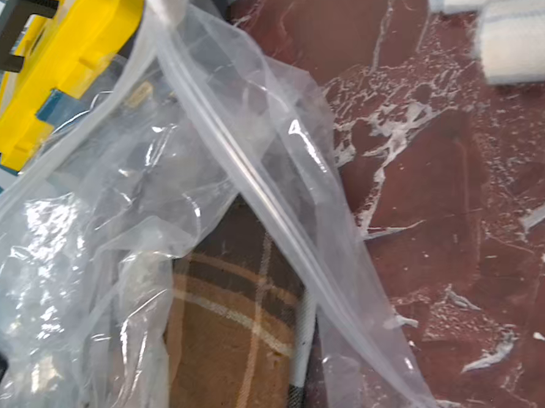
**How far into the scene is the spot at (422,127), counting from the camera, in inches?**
12.1

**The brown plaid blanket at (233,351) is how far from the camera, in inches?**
12.2

